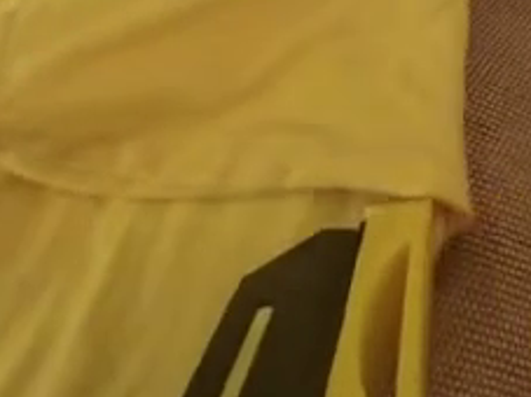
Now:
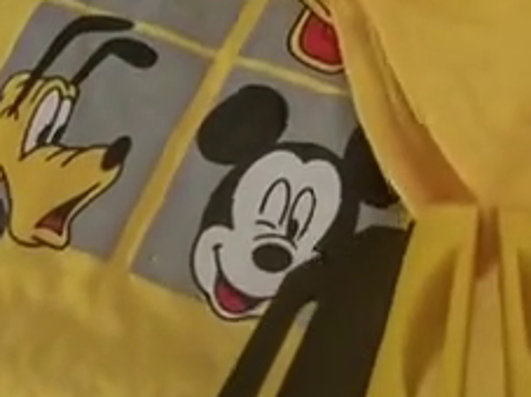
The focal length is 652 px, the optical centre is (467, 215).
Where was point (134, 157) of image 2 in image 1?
out of view
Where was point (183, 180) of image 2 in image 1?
out of view
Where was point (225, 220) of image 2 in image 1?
out of view
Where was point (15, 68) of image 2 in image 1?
out of view
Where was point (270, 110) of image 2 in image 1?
out of view
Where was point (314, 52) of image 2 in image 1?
out of view
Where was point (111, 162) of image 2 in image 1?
out of view
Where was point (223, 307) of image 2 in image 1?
out of view
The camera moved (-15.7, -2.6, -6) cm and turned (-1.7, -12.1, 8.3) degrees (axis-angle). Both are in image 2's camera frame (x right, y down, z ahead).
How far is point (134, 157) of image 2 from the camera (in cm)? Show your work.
Same point in image 1: out of view, so can't triangulate
Estimated depth ≈ 34.1 cm
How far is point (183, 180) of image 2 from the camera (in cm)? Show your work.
Same point in image 1: out of view, so can't triangulate
Estimated depth ≈ 34.1 cm
